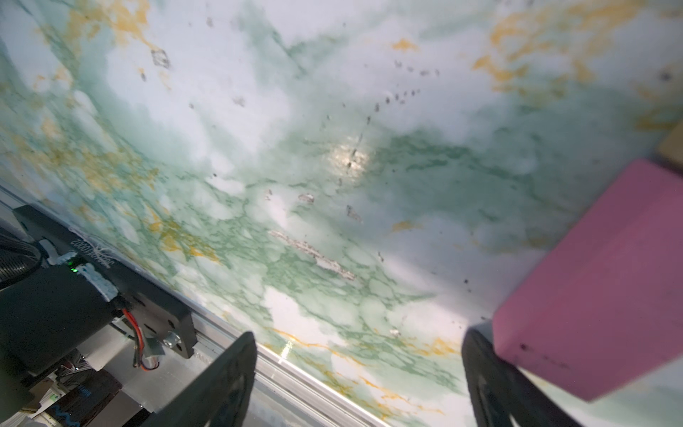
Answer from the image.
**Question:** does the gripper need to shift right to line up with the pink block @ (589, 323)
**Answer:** Yes

